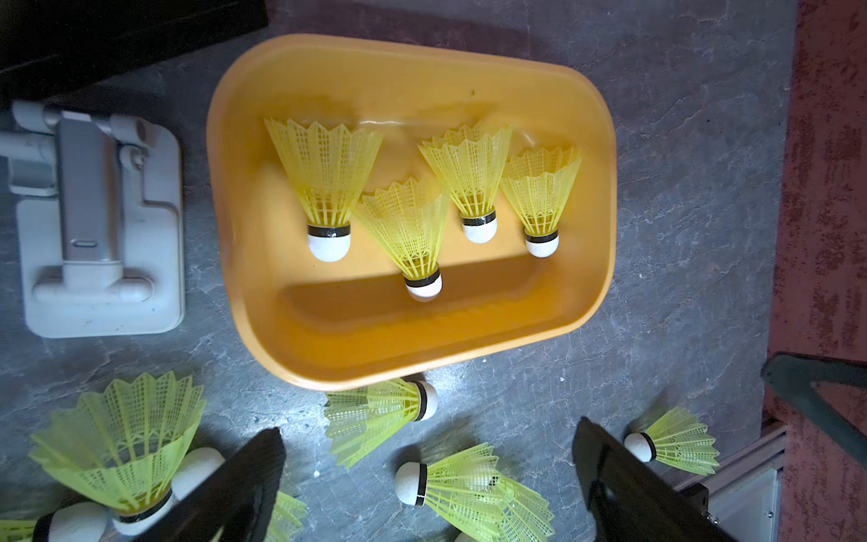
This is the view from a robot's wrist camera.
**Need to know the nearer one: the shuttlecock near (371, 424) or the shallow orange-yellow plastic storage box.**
Comparing how far the shuttlecock near (371, 424) and the shallow orange-yellow plastic storage box are from the camera, the nearer is the shuttlecock.

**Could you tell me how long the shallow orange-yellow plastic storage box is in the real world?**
Along its longest axis, the shallow orange-yellow plastic storage box measures 24.3 cm.

